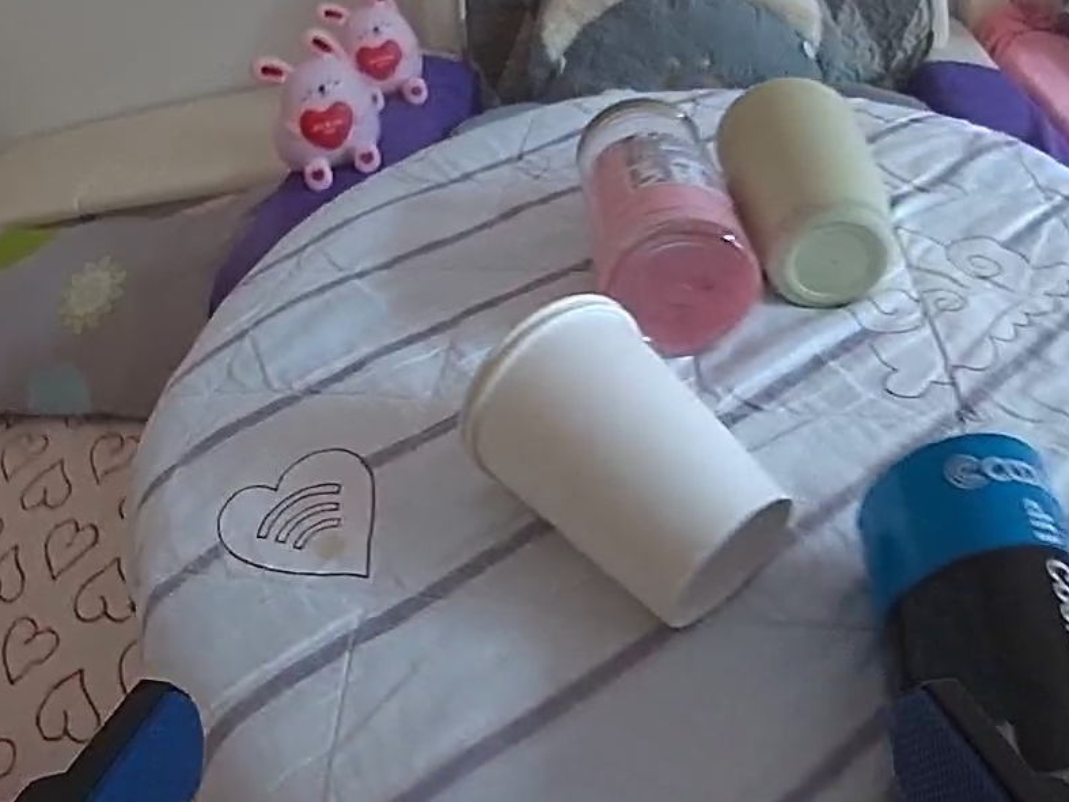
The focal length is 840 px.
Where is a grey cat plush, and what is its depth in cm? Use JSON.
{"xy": [685, 29], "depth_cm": 93.2}
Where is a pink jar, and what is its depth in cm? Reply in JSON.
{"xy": [671, 233], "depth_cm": 31.9}
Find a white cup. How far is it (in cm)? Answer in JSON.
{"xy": [630, 491], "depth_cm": 24.1}
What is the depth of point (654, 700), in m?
0.240
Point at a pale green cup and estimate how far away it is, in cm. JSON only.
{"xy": [814, 192], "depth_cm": 33.9}
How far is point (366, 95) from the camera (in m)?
0.834
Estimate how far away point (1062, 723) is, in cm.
15.6
